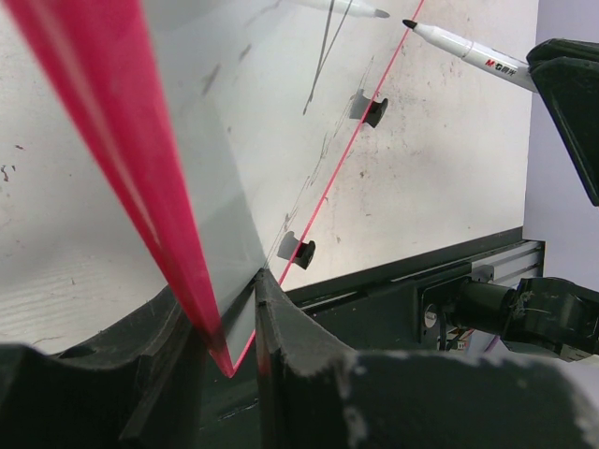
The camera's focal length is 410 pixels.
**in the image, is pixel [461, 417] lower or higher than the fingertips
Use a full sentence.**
In the image, pixel [461, 417] appears lower than the fingertips.

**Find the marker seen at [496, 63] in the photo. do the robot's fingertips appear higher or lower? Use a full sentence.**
The robot's fingertips are lower in the photo.

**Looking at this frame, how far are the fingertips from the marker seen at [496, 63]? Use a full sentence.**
Right now, the marker seen at [496, 63] is 7 inches from the gripper tips.

